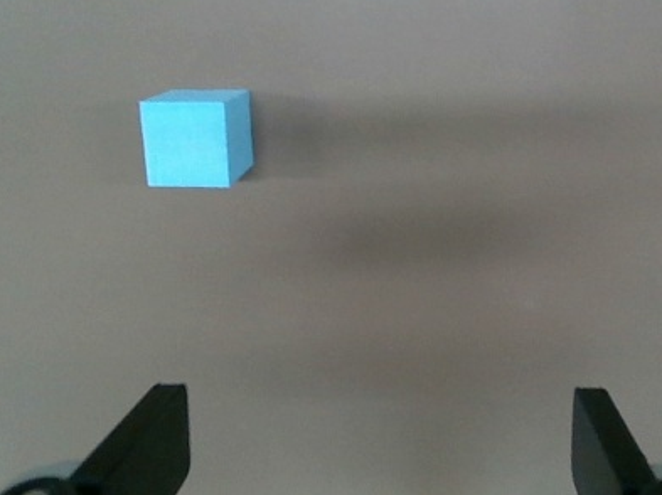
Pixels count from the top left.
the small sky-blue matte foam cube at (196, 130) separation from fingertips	335 millimeters.
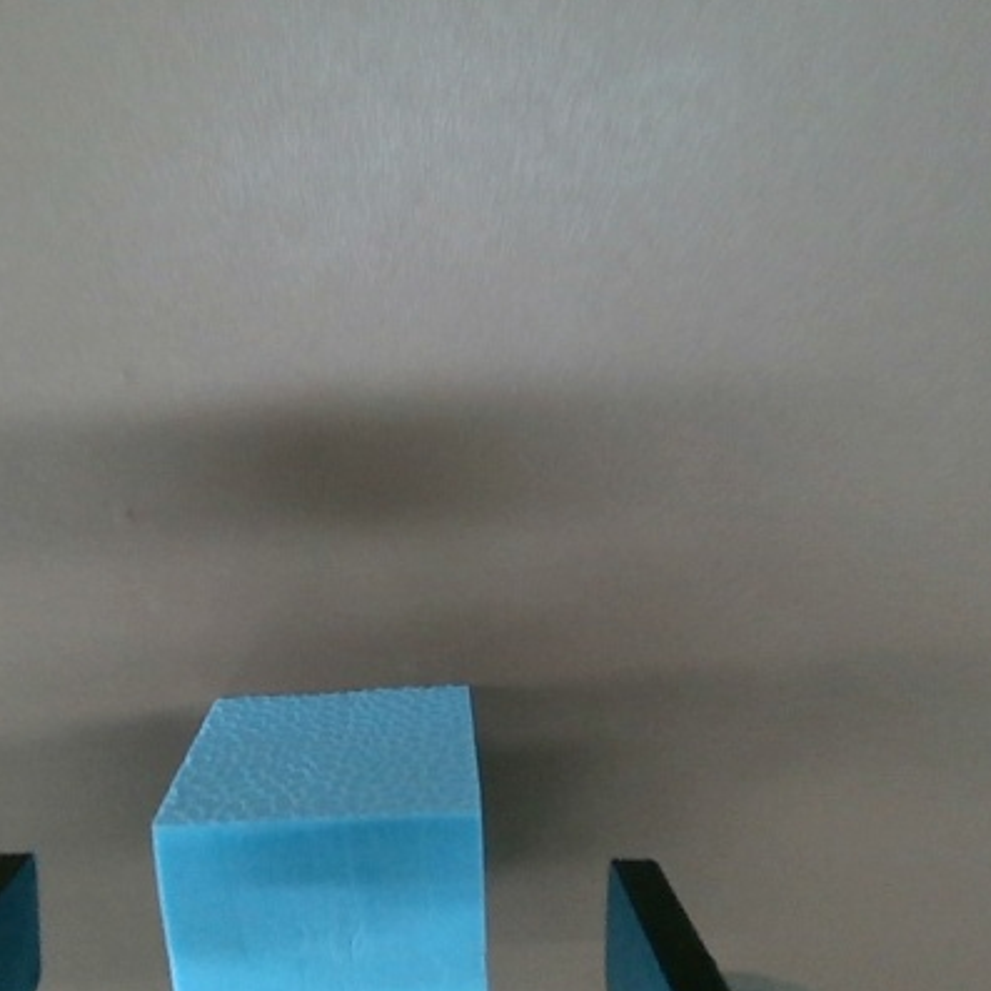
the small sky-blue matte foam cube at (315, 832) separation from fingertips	14 millimeters.
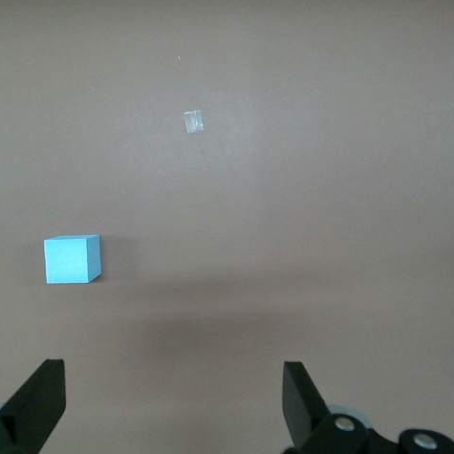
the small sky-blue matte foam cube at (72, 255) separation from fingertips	383 millimeters.
